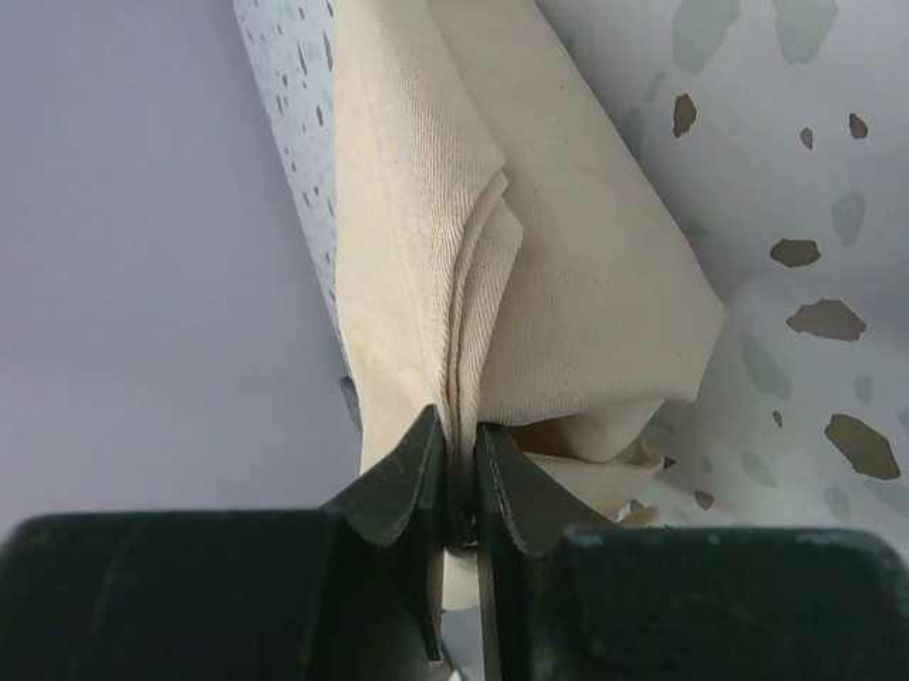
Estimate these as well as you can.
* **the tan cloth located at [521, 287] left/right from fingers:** 1.6 cm to the right.
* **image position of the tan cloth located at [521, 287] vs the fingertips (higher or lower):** Higher.
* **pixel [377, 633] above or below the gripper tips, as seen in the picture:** Below.
